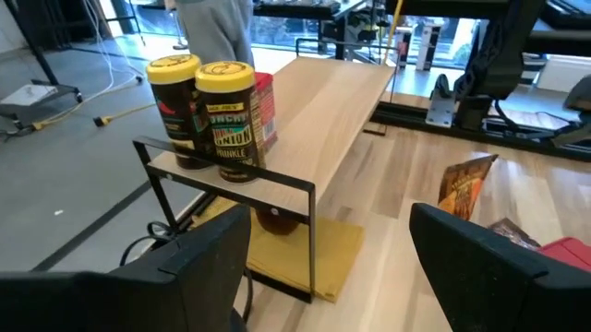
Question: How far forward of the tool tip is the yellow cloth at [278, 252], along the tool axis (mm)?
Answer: Something like 243 mm.

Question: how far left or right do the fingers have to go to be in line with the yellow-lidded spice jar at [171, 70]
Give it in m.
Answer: Around 0.119 m to the left.

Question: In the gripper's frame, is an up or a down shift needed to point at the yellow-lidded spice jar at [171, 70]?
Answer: It's up in the gripper's frame.

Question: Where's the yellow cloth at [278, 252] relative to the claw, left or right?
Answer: The answer is left.

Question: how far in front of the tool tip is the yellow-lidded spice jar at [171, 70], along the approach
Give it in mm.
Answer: Roughly 170 mm ahead of the tips.

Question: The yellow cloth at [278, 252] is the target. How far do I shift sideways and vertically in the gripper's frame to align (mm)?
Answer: Move the gripper 38 mm to the left and 186 mm down.

